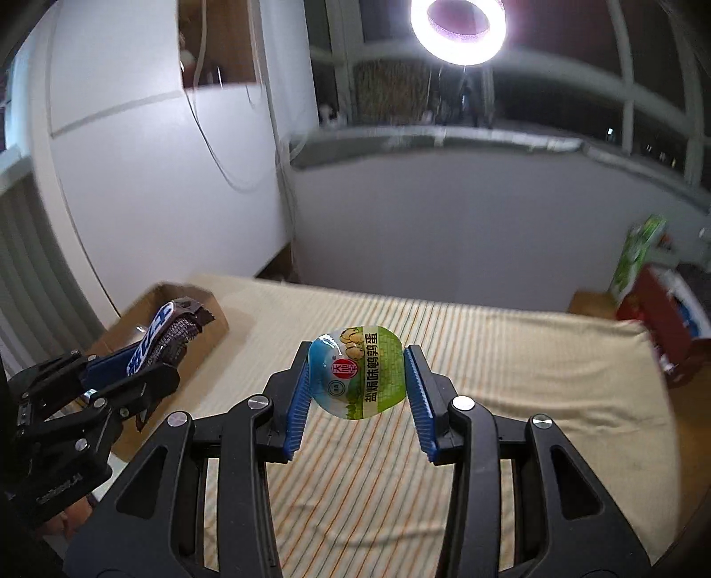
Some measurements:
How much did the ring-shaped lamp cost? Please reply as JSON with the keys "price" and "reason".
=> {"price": null, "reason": "The photo doesn't show what the lamp cost, so I can't tell."}
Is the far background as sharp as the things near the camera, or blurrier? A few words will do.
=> Blurrier than the nearby things
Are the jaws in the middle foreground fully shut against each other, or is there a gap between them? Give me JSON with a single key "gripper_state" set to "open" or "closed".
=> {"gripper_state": "open"}
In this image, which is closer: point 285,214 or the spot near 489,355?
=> spot near 489,355
